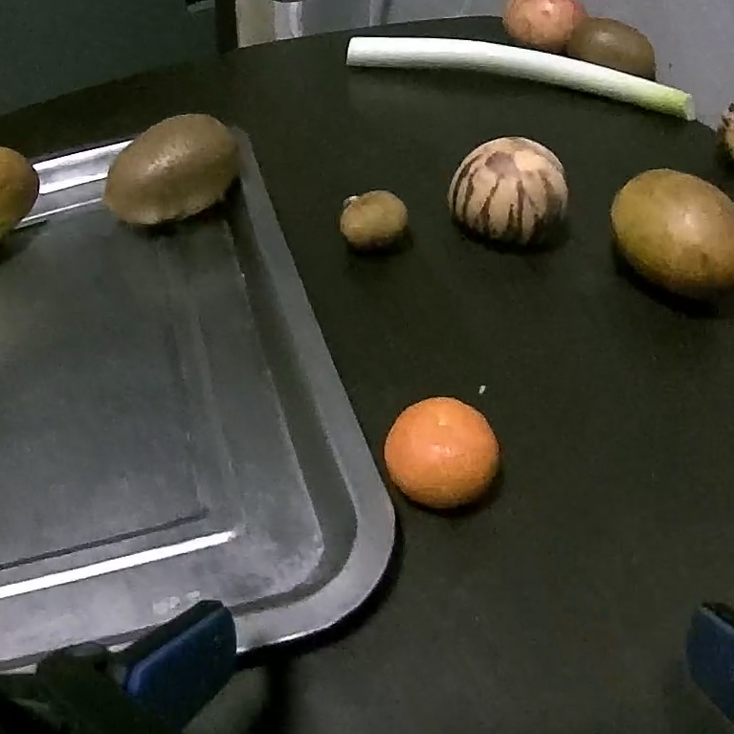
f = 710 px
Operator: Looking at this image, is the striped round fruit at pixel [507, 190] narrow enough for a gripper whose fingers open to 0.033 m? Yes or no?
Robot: no
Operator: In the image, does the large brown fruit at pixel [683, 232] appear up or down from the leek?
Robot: down
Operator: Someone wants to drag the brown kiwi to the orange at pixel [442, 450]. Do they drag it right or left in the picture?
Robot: right
